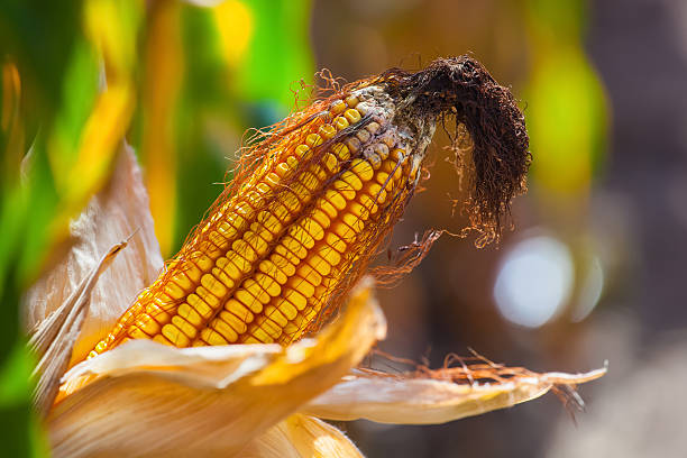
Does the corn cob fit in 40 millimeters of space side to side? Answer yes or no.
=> no
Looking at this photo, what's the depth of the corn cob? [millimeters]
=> ~318 millimeters
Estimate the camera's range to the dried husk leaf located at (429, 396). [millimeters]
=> ~301 millimeters
